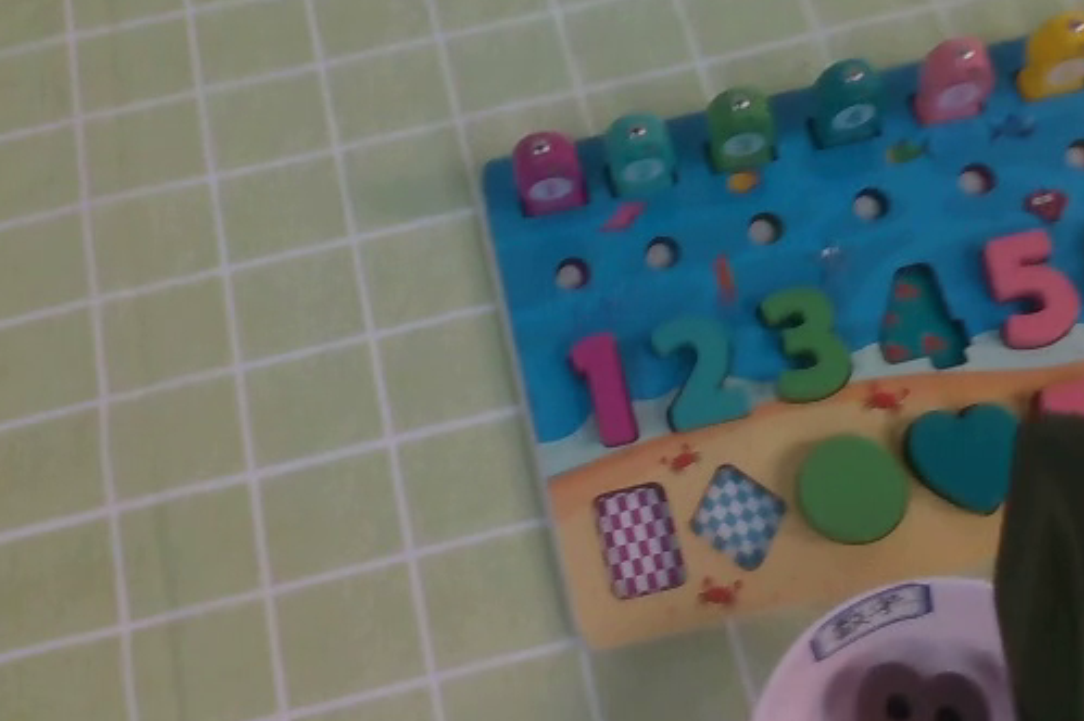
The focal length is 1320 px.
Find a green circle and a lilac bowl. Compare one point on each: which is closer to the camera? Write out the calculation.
Green circle: at (854, 491), depth ≈ 43.7 cm
Lilac bowl: at (791, 700), depth ≈ 38.9 cm
Comparison: 38.9 < 43.7
Closer to the camera: lilac bowl
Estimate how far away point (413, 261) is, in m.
0.505
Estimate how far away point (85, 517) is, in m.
0.469
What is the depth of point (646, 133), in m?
0.479
